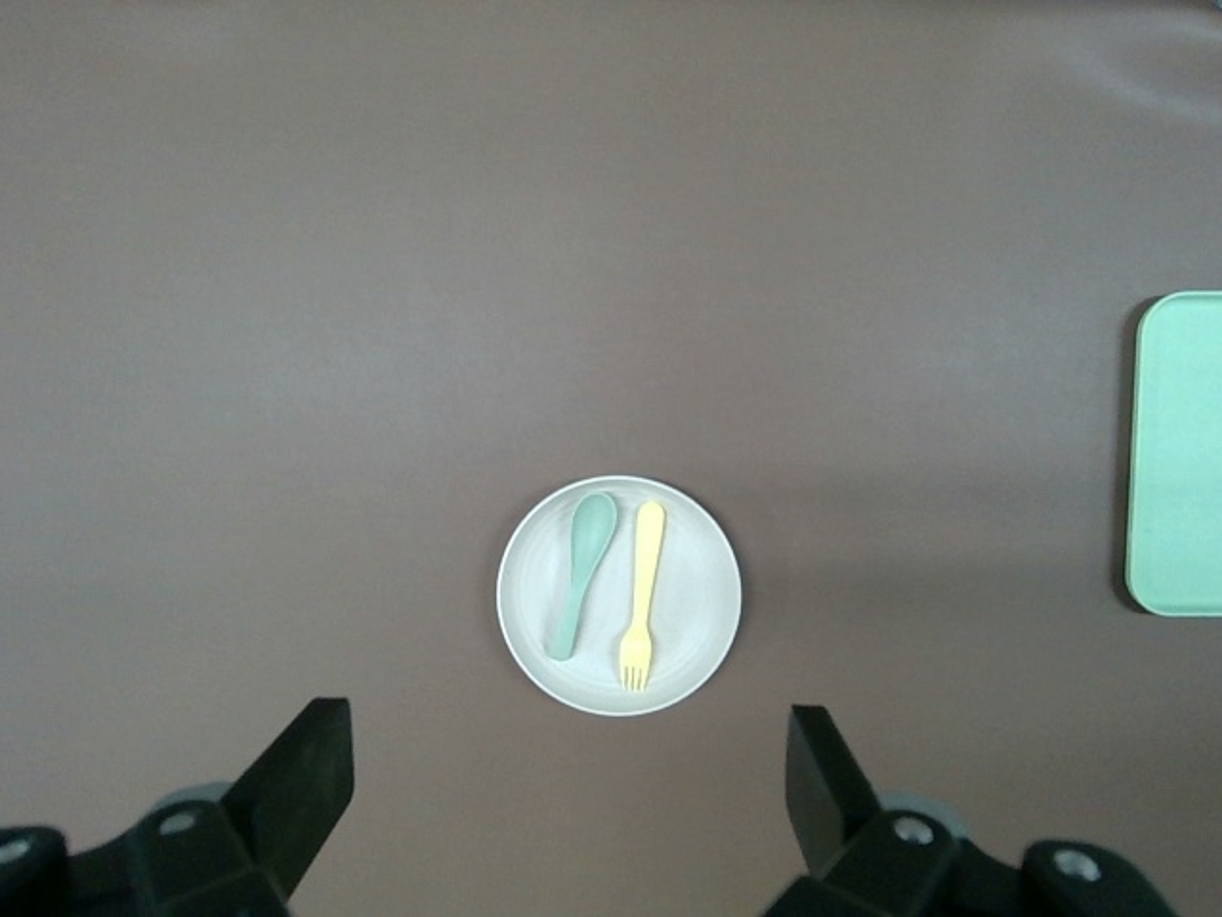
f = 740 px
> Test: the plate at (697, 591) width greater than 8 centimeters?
yes
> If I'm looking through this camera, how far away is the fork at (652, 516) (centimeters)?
61.1 centimeters
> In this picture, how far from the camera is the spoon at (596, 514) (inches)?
23.9 inches
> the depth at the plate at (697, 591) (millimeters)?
622 millimeters
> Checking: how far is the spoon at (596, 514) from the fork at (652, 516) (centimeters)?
4.6 centimeters
